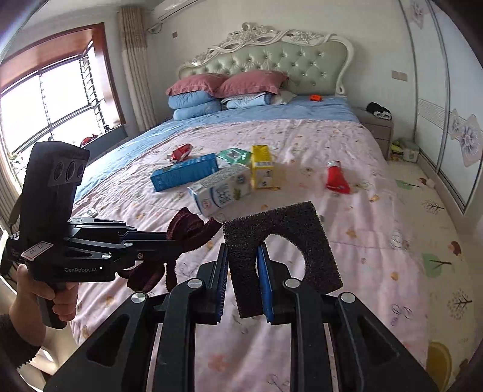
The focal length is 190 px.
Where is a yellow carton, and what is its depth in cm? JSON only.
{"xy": [262, 165], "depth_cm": 34.8}
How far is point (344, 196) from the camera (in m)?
0.300
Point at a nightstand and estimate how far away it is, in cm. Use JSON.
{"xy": [381, 128], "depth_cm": 122.1}
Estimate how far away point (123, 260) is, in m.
0.113
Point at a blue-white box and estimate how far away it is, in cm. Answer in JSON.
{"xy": [190, 170], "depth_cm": 44.1}
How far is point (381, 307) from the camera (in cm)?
13.4
